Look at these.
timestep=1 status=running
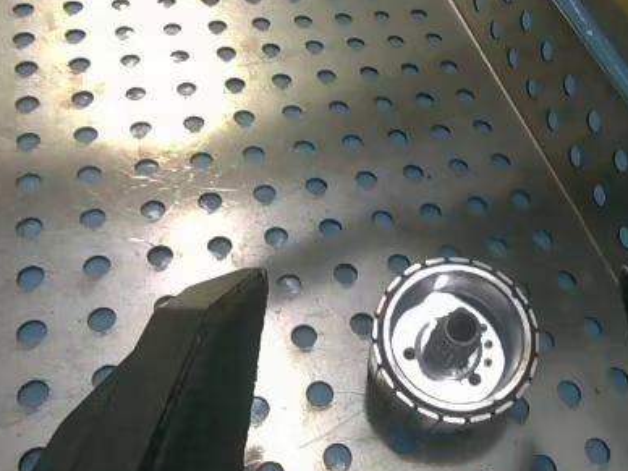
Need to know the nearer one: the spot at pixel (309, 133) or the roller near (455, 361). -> the roller near (455, 361)
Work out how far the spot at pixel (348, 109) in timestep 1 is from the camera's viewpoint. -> 20.0 cm
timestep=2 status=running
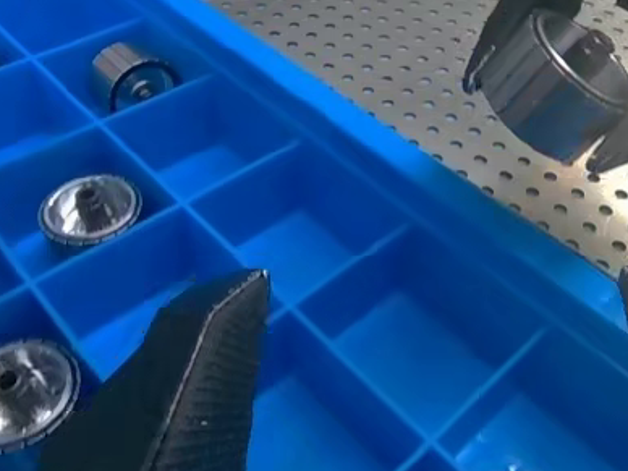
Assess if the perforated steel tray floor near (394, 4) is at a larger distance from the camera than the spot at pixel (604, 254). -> yes
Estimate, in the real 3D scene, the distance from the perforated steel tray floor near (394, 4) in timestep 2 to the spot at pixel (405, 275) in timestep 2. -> 23.5 cm
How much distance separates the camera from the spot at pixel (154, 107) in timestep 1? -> 19.3 cm
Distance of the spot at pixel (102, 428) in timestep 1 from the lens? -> 6.5 cm
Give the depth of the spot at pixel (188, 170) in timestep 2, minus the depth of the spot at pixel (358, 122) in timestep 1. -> 7.1 cm
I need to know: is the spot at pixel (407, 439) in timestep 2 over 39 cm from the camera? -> no
